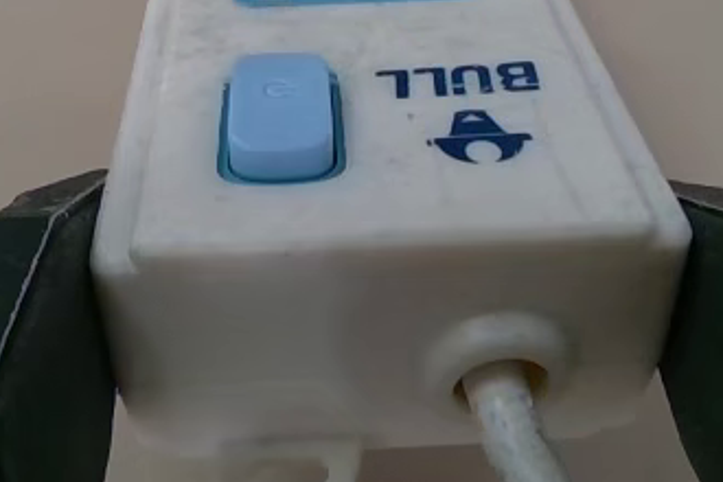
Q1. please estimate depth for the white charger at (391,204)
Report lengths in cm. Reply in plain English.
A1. In camera coordinates, the white charger at (391,204) has a depth of 8.1 cm.

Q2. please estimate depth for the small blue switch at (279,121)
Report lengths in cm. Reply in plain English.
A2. In camera coordinates, the small blue switch at (279,121) has a depth of 8.6 cm.

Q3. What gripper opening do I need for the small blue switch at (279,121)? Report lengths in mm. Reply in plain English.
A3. Measured across, the small blue switch at (279,121) comes to 11 mm.

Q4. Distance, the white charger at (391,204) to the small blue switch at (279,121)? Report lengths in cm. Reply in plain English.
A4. distance from the white charger at (391,204) to the small blue switch at (279,121) is roughly 1.4 cm

